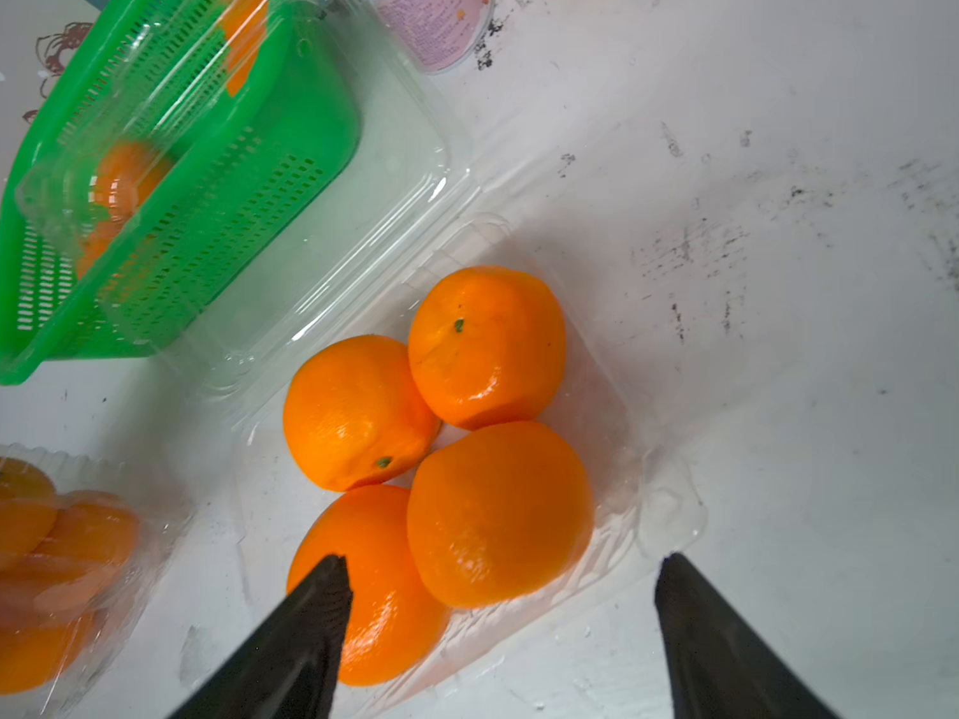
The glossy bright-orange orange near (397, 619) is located 0.10 m from the end effector's fingertips.
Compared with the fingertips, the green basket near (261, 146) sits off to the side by 0.16 m left.
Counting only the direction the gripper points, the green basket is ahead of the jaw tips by 0.23 m.
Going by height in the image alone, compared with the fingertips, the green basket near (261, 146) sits higher.
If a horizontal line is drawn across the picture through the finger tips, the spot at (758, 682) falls below it.
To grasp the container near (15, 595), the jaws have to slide left.
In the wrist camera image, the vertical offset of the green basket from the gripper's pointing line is 0.06 m up.
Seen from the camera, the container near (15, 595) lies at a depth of 0.28 m.
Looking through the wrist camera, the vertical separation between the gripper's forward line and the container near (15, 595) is 0.18 m down.
